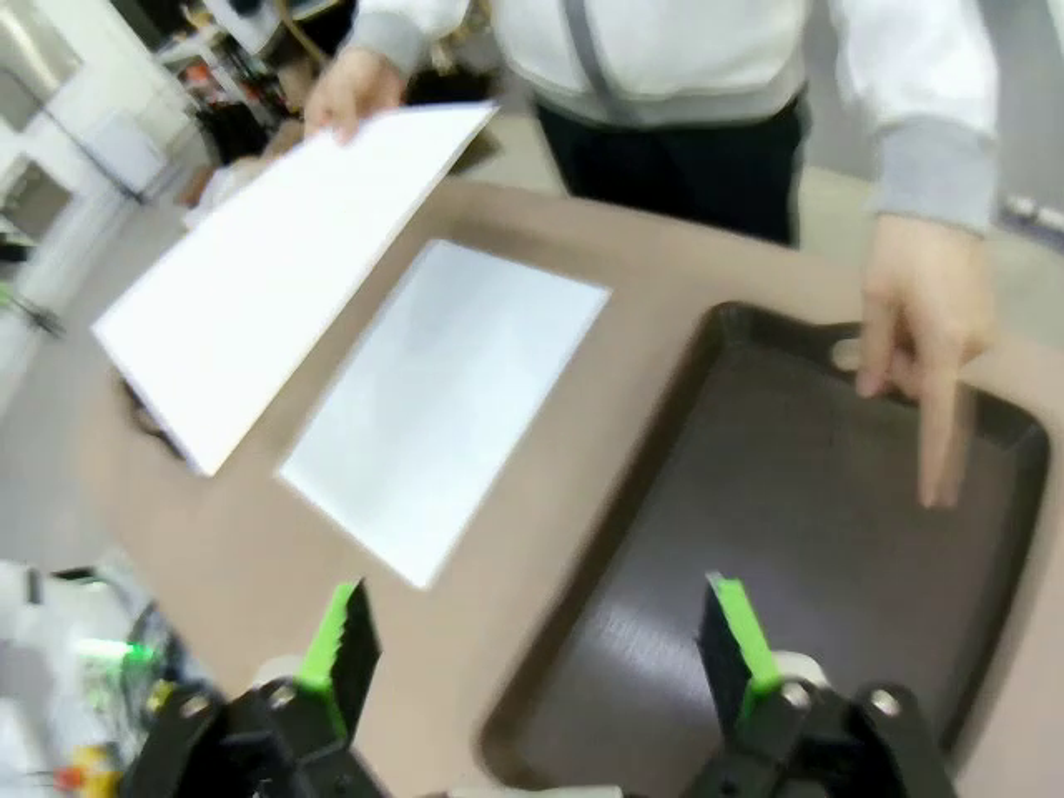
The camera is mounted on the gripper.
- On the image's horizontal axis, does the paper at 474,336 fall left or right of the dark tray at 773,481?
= left
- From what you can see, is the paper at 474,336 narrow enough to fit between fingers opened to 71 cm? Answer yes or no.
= Yes
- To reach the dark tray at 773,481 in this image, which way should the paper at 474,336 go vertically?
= down
